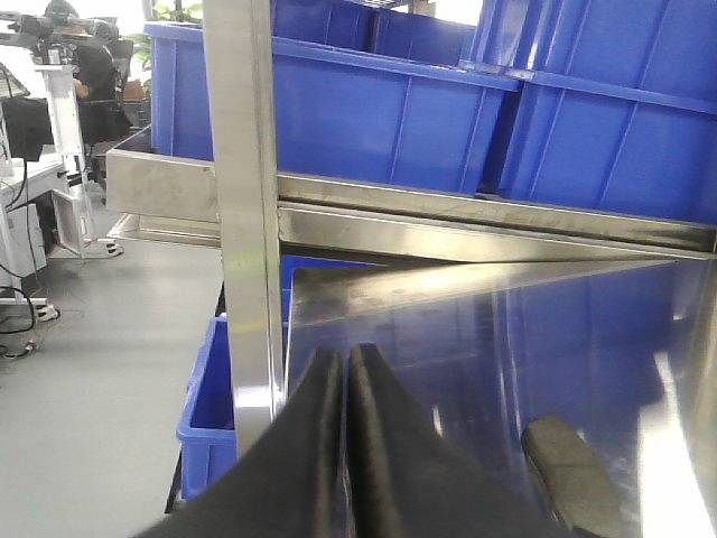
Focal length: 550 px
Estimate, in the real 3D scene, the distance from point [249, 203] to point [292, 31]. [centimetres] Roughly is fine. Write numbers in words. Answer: Eighty-eight centimetres
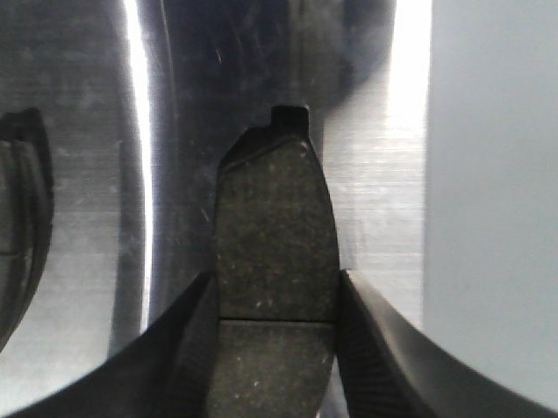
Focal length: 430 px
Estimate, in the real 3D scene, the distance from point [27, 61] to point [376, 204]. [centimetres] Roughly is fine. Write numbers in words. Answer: Sixteen centimetres
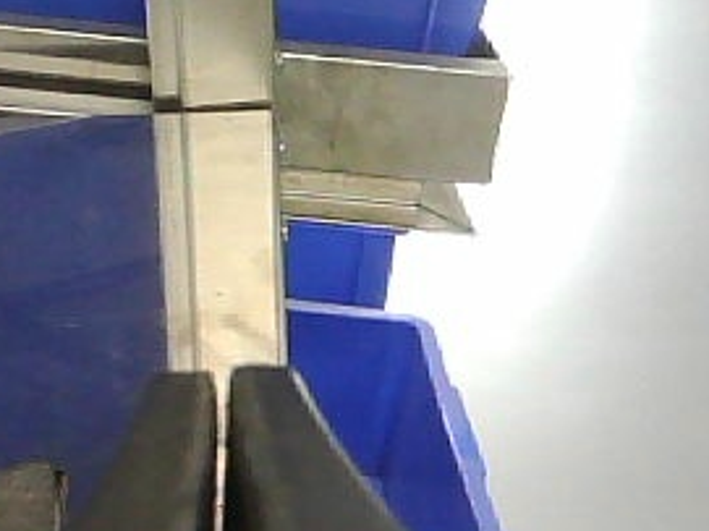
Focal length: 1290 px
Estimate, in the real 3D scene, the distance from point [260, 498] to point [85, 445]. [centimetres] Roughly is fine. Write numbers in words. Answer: Thirty-one centimetres
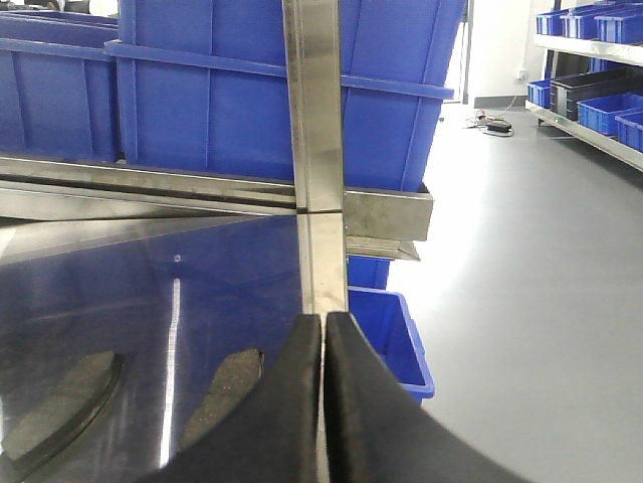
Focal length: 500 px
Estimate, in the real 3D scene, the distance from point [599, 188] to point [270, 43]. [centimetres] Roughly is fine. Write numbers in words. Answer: Three hundred five centimetres
